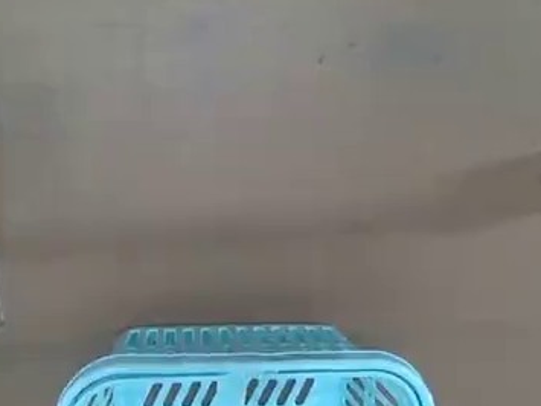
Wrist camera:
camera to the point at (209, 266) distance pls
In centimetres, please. ~63.7 centimetres
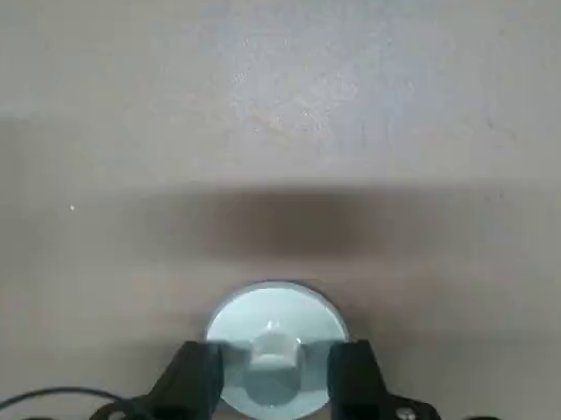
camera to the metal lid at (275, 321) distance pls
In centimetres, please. ~16.2 centimetres
